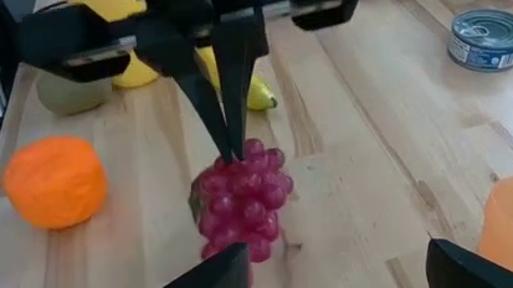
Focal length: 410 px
Compared with the banana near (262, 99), is the blue-labelled metal tin near (491, 34) on the right or the left in the picture?
=> Right.
From the camera's view, to reach the orange fruit near (55, 179), which way must the blue-labelled metal tin near (491, 34) travel horizontally?
=> Left.
What is the depth of the blue-labelled metal tin near (491, 34) relative to the orange fruit near (55, 179), as seen from the camera: farther or closer?
=> Farther.
If the orange fruit near (55, 179) were slid to the banana, which way would it move in the image, down or up?
=> Up.
which way does the blue-labelled metal tin near (491, 34) move in the image to get to the orange fruit near (55, 179), up or down?
=> Down.
Would the gripper's fingertips be past the banana after a 68 cm push forward? Return a boolean.
=> True
